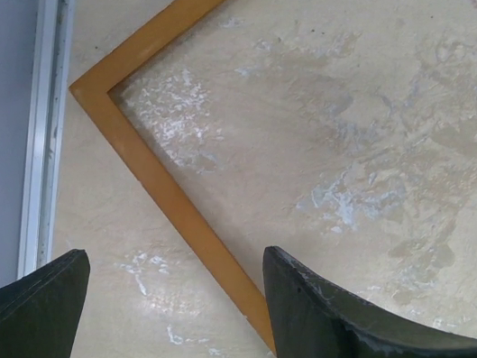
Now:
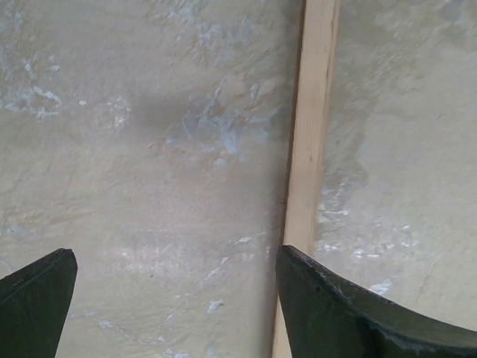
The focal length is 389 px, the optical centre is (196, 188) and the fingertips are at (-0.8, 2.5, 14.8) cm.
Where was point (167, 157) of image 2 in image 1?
[294, 219]
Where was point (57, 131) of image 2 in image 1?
[210, 186]
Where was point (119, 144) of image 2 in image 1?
[258, 203]
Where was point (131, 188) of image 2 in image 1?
[260, 239]
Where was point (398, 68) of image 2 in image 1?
out of view
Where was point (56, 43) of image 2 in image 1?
[225, 120]
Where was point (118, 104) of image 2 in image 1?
[263, 172]
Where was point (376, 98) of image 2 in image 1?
[468, 196]
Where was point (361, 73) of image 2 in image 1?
[458, 175]
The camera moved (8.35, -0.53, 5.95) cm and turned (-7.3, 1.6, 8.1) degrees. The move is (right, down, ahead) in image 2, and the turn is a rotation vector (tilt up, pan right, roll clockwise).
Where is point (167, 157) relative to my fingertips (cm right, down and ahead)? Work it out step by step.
In image 1: (294, 219)
Lens distortion: small
Without the rotation = (294, 219) rotated by (7.3, -1.6, -8.1) degrees = (282, 156)
Disparity in x = 282 - 167 = 115 px
Pixels from centre = 282 - 196 = 86 px
Depth = (focal length * move right - pixels from centre * move ahead) / disparity = (389 * 8.35 - 86 * 5.95) / 115 = (3248.15 - 511.7) / 115 = 2736.45 / 115 = 23.8 cm
Right of the camera = (x - centre x) * depth / focal length = (167 - 196) * 23.8 / 389 = -1.8 cm
Down from the camera = (y - centre y) * depth / focal length = (157 - 188) * 23.8 / 389 = -1.9 cm
From the fingertips = (right, down, depth) - fingertips = (-1.8, -1.9, 23.8) - (-0.8, 2.5, 14.8) = (-1.0, -4.4, 9.0) cm
Would the fingertips close on that exact spot? no
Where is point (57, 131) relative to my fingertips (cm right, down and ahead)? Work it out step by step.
In image 1: (210, 186)
Lens distortion: small
Without the rotation = (210, 186) rotated by (7.3, -1.6, -8.1) degrees = (195, 135)
Disparity in x = 195 - 57 = 138 px
Pixels from centre = 195 - 196 = -1 px
Depth = (focal length * move right - pixels from centre * move ahead) / disparity = (389 * 8.35 - (-1) * 5.95) / 138 = (3248.15 - (-5.95)) / 138 = 3254.1 / 138 = 23.6 cm
Right of the camera = (x - centre x) * depth / focal length = (57 - 196) * 23.6 / 389 = -8.4 cm
Down from the camera = (y - centre y) * depth / focal length = (131 - 188) * 23.6 / 389 = -3.5 cm
From the fingertips = (right, down, depth) - fingertips = (-8.4, -3.5, 23.6) - (-0.8, 2.5, 14.8) = (-7.6, -6.0, 8.8) cm
Would the fingertips close on that exact spot? no
